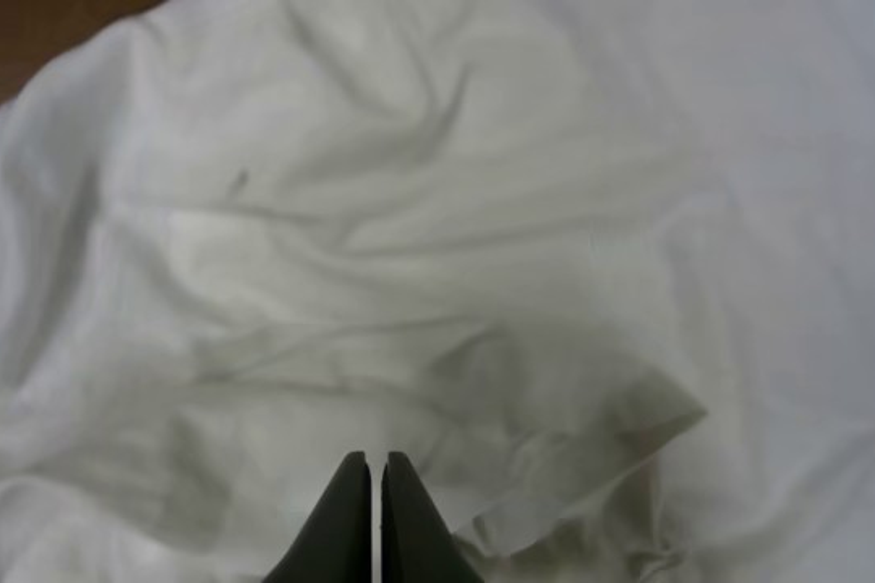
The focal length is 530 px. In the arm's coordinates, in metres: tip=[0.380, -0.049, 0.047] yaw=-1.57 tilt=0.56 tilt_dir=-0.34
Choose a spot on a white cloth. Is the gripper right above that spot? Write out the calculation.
White cloth: at (375, 225)
Where the gripper would land: (336, 421)
Gap right in the image ≈ 0.010 m
Gap up in the image ≈ 0.059 m
Image right, in the arm's axes = (cos(yaw), sin(yaw)) = (cos(-1.57), sin(-1.57)) = (0.001, -1.000)
Image up, in the arm's axes = (-sin(yaw), cos(yaw)) = (1.000, 0.001)
Move = gap right × image right + gap up × image up = 0.010 × (0.001, -1.000) + 0.059 × (1.000, 0.001) = (0.059, -0.010) m
Target = tip + move = (0.380, -0.049) + (0.059, -0.010) = (0.439, -0.059) m
Length of the move = √(0.059² + (-0.010)²) = 0.060 m
Lined up (within 0.02 m)? 0.060 ≥ 0.02, so no
